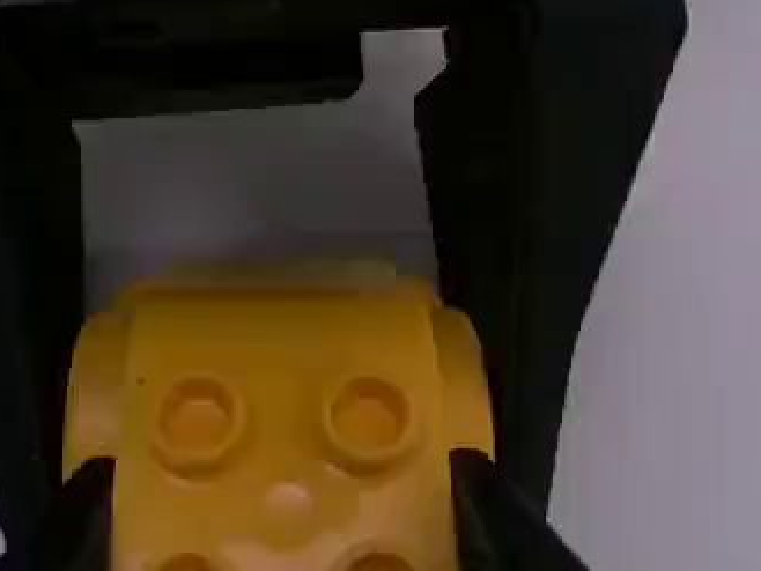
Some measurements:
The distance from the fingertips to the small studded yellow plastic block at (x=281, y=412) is 0.013 meters.
